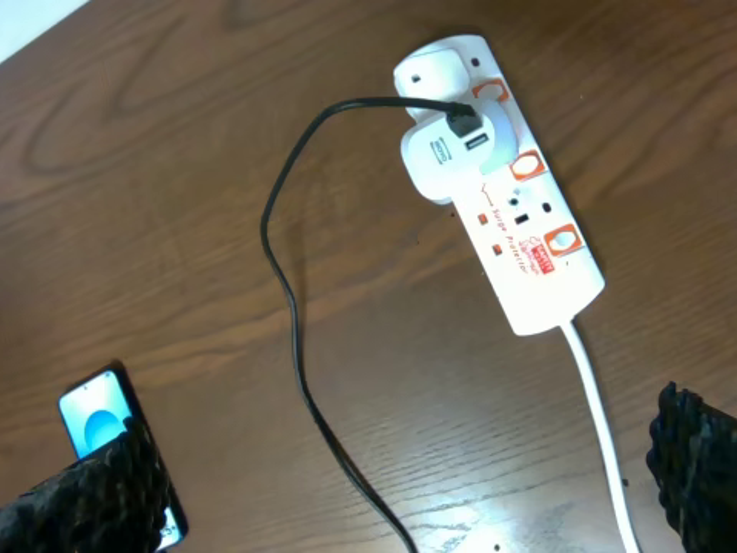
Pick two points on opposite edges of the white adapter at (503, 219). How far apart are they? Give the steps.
Actual span ≈ 20.4 cm
Edges: (418, 50), (557, 325)
Span in pixels = √((557 − 418)² + (325 − 50)²) = 308 px
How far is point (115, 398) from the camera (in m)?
0.423
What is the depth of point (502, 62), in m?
0.351
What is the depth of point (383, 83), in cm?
37.3
